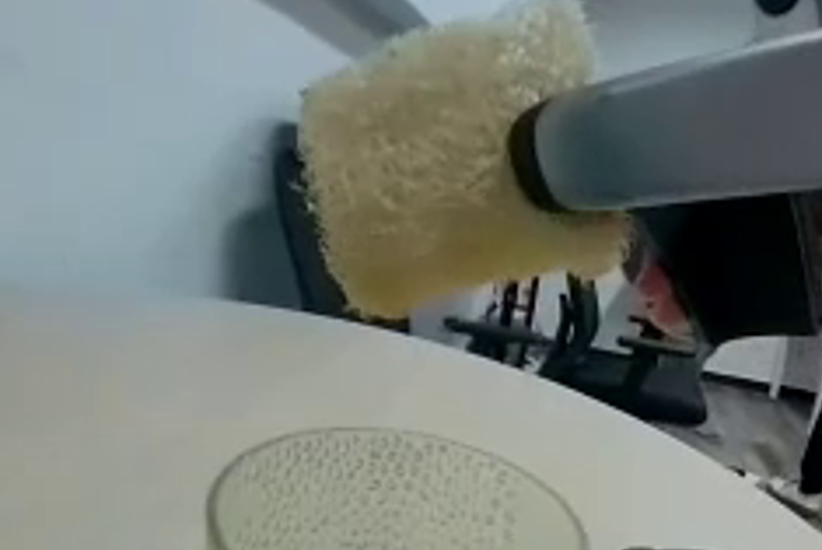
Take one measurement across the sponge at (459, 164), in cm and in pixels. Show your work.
Physical size ~ 6.0 cm
Edges: (431, 31), (484, 281)
Size in pixels = sqrt((484 - 431)**2 + (281 - 31)**2) = 256 px
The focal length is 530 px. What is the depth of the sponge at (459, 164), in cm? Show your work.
Depth = focal length * physical size / size in pixels = 530 * 6.0 / 256 = 12.4 cm
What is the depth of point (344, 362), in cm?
51.8
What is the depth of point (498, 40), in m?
0.107
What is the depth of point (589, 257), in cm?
13.2
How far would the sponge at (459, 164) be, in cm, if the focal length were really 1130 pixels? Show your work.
Depth = focal length * physical size / size in pixels = 1130 * 6.0 / 256 = 26.5 cm
